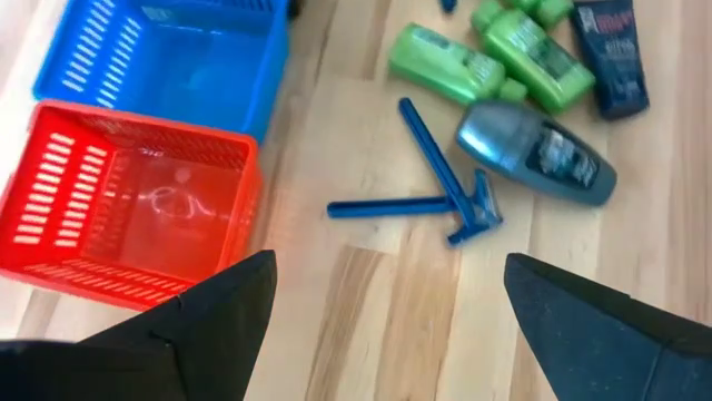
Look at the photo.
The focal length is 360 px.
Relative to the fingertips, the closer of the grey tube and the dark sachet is the grey tube.
